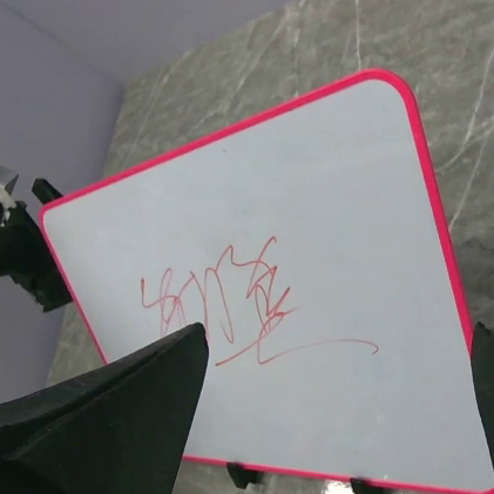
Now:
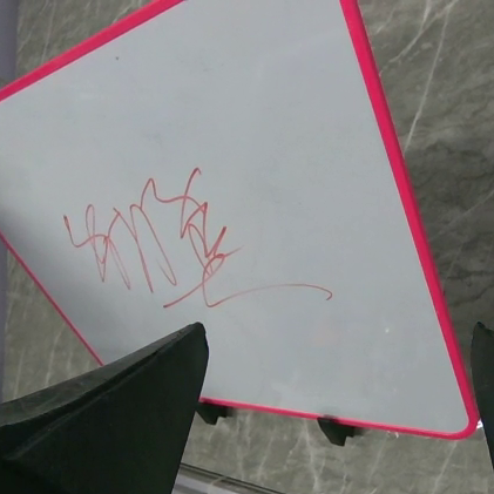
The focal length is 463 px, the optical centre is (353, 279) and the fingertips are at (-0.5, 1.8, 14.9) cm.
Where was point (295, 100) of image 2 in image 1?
[363, 192]
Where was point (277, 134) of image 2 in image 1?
[345, 216]
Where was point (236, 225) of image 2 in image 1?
[299, 286]
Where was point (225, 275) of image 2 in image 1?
[281, 332]
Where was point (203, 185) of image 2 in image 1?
[276, 252]
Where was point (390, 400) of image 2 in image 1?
[421, 459]
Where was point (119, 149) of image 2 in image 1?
[208, 218]
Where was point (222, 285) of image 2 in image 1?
[276, 342]
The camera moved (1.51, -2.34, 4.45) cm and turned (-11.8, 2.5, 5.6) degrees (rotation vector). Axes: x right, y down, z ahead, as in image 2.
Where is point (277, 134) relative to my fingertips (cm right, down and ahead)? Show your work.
Match in image 1: (345, 216)
Lens distortion: small
Corrected for the turn = (345, 216) rotated by (11.8, -2.5, -5.6) degrees = (313, 117)
Parallax in x = 313 - 277 = 36 px
Pixels from centre = 313 - 353 = -40 px
Depth = (focal length · move right - pixels from centre · move ahead) / parallax = (463 · 1.51 - (-40) · 4.45) / 36 = (699.13 - (-178)) / 36 = 877.13 / 36 = 24.4 cm
Right of the camera = (x - centre x) · depth / focal length = (277 - 353) · 24.4 / 463 = -4.0 cm
Down from the camera = (y - centre y) · depth / focal length = (134 - 279) · 24.4 / 463 = -7.6 cm
Offset = (right, down, depth) - fingertips = (-4.0, -7.6, 24.4) - (-0.5, 1.8, 14.9) = (-3.5, -9.4, 9.5) cm
Between the fingers? no
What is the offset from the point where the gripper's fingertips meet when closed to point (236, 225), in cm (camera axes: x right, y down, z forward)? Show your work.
Match in image 1: (299, 286)
Lens distortion: small
Corrected for the turn = (299, 286) rotated by (11.8, -2.5, -5.6) degrees = (273, 196)
Parallax in x = 273 - 236 = 37 px
Pixels from centre = 273 - 353 = -80 px
Depth = (focal length · move right - pixels from centre · move ahead) / parallax = (463 · 1.51 - (-80) · 4.45) / 37 = (699.13 - (-356)) / 37 = 1055.13 / 37 = 28.5 cm
Right of the camera = (x - centre x) · depth / focal length = (236 - 353) · 28.5 / 463 = -7.2 cm
Down from the camera = (y - centre y) · depth / focal length = (225 - 279) · 28.5 / 463 = -3.3 cm
Offset = (right, down, depth) - fingertips = (-7.2, -3.3, 28.5) - (-0.5, 1.8, 14.9) = (-6.7, -5.1, 13.6) cm
Between the fingers? no
